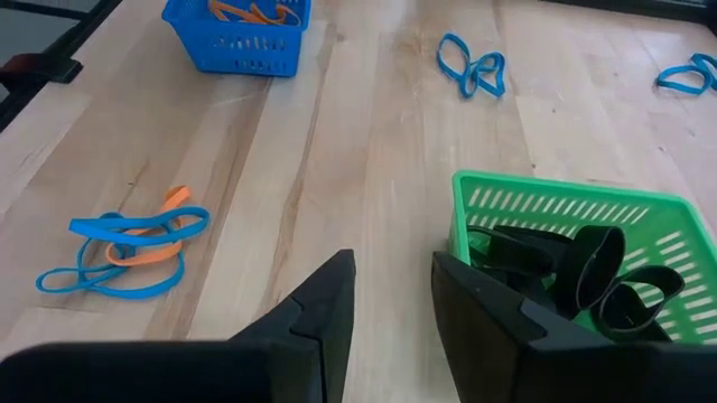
Q1. Horizontal alignment with the blue basket located at (235, 46) requires moving which way, left or right?
A1. left

Q2. The gripper must shift which way to line up with the green basket located at (533, 203), left or right?
A2. right

Q3. What's the range from the camera to the green basket located at (533, 203)?
A3. 232 mm

Q4. Still short of the blue basket located at (235, 46) after the jaws advance 100 mm straight ahead? (Y/N)
A4. Y

Q5. In the camera on the hand, the blue basket located at (235, 46) is how much up or down from the gripper center line?
A5. up 73 mm

